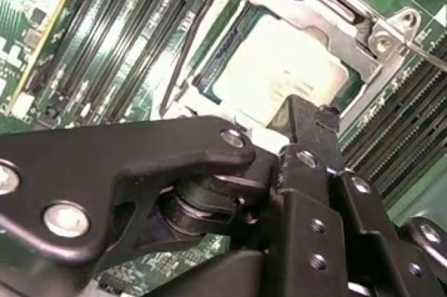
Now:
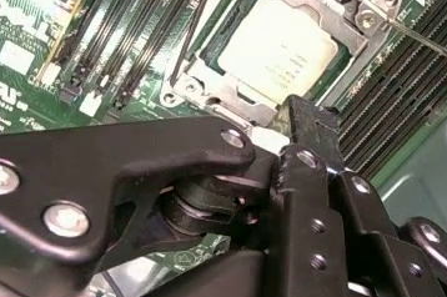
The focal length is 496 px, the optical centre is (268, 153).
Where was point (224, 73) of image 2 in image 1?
[220, 101]
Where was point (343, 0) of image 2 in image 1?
[355, 21]
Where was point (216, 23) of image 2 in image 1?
[211, 46]
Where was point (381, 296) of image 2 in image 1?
on the gripper
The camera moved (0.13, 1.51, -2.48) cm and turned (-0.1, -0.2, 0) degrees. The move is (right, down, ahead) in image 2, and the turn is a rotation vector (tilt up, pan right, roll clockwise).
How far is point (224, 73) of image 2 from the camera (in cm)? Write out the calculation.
Same point in image 1: (220, 101)
Lens distortion: small
With the camera's turn undone = (220, 101) rotated by (0.1, 0.2, 0) degrees = (222, 100)
Parallax in y = 100 − 73 = 27 px
Pixels from centre = 100 − 153 = -53 px
Depth = (focal length × move down − pixels from centre × move ahead) ÷ parallax = (496 × 1.51 − (-53) × (-2.48)) ÷ 27 = (748.96 − 131.44) ÷ 27 = 617.52 ÷ 27 = 22.9 cm
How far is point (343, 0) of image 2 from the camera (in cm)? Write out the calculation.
Same point in image 1: (355, 21)
Lens distortion: small
With the camera's turn undone = (355, 21) rotated by (0.1, 0.2, 0) degrees = (357, 20)
Parallax in y = 20 − 0 = 20 px
Pixels from centre = 20 − 153 = -133 px
Depth = (focal length × move down − pixels from centre × move ahead) ÷ parallax = (496 × 1.51 − (-133) × (-2.48)) ÷ 20 = (748.96 − 329.84) ÷ 20 = 419.12 ÷ 20 = 21.0 cm
